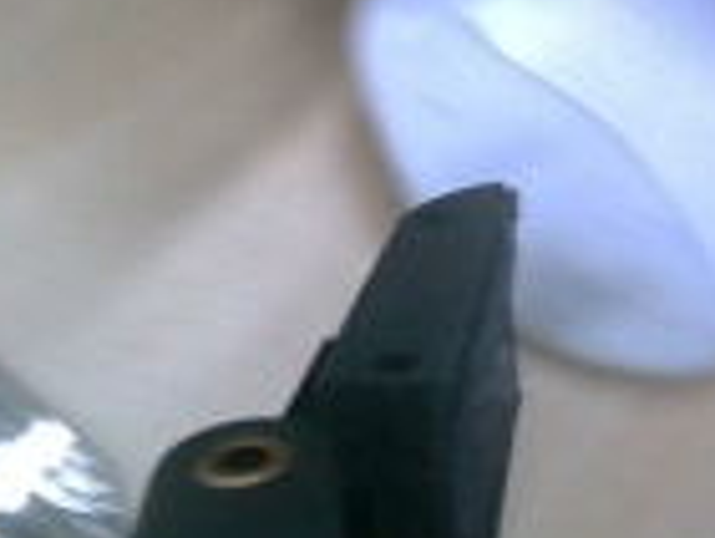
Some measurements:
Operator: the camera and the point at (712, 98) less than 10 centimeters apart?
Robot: No.
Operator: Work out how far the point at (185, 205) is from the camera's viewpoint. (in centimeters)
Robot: 15.4 centimeters.
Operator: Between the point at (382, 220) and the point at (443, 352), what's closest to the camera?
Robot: The point at (443, 352).
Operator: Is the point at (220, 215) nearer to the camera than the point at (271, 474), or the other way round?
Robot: The point at (271, 474).
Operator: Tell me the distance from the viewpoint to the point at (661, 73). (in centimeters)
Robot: 17.3 centimeters.
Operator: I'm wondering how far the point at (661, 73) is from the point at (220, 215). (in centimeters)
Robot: 7.3 centimeters.
